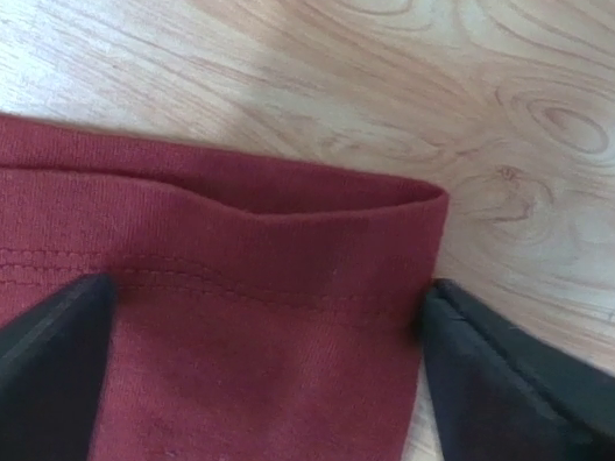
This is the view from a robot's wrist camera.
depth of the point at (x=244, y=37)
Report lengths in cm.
13.8 centimetres
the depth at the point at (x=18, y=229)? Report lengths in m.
0.148 metres
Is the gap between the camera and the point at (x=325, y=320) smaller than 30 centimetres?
yes
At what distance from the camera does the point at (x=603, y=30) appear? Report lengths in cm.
13.6 centimetres
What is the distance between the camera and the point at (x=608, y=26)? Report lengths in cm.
13.6 centimetres
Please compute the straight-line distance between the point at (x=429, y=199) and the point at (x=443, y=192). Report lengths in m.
0.003 metres
